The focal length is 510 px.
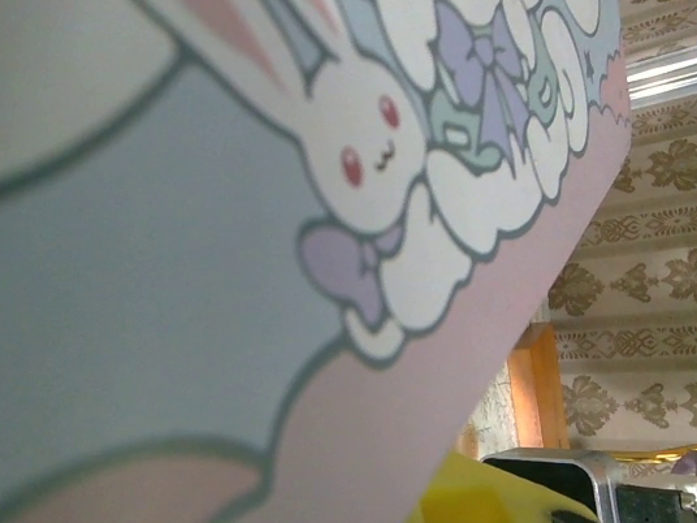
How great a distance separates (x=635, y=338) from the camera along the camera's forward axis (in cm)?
58.2

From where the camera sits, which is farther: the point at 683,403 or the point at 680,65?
the point at 680,65

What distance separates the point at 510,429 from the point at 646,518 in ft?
0.748

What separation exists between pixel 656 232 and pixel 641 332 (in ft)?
0.405

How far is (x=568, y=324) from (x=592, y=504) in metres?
0.514

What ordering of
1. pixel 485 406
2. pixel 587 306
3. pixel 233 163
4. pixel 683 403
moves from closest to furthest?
pixel 233 163 → pixel 485 406 → pixel 683 403 → pixel 587 306

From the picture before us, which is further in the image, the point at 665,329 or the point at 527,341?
the point at 665,329

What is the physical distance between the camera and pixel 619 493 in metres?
0.151

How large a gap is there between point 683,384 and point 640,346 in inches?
2.22

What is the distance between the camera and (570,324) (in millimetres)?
623

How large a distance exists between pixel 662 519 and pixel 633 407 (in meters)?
0.482

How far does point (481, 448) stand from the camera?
0.306m

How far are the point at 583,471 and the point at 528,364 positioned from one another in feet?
0.778

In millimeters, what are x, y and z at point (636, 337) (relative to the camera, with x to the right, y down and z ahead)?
(334, 88, 582)

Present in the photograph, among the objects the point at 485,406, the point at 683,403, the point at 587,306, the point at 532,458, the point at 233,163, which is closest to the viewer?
the point at 233,163

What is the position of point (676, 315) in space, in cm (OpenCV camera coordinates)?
(37.2, 6.1, 56.7)

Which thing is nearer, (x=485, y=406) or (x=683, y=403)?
(x=485, y=406)

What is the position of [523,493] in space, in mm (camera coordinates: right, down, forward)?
(23, 31, 67)

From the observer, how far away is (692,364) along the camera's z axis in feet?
1.789

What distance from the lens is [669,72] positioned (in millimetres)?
628

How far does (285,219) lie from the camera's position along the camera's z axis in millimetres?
51

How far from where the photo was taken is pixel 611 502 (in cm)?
15.1

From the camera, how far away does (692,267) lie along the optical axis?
1.884 feet
